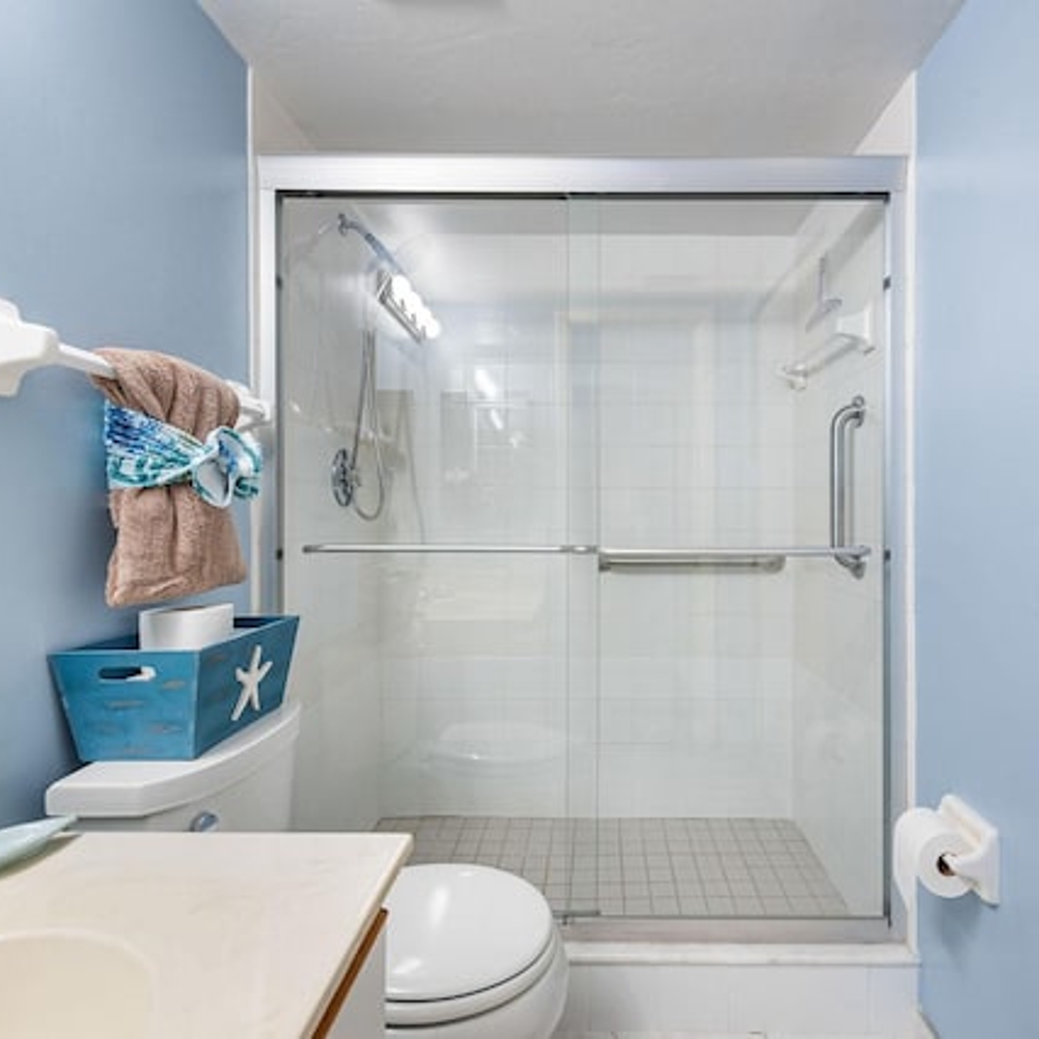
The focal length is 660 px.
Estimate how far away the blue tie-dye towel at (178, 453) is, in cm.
104.6
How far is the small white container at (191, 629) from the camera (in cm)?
108.7
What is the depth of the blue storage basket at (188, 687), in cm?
99.7
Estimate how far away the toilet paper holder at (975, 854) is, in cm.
119.2
